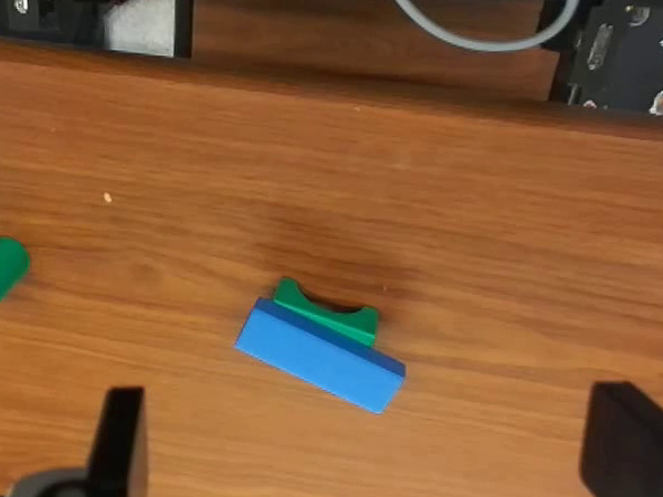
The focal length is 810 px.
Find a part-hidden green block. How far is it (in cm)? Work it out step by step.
Pixel: (326, 317)
Edges: (278, 285), (376, 330)
Size in the image = sqrt((376 - 278)^2 + (330 - 285)^2) = 108 px
Actual size: about 6.1 cm
Depth = focal length * actual size / size in the image = 810 * 6.1 / 108 = 45.8 cm
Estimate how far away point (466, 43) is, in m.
0.39
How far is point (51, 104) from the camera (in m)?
0.45
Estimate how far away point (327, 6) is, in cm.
56.5
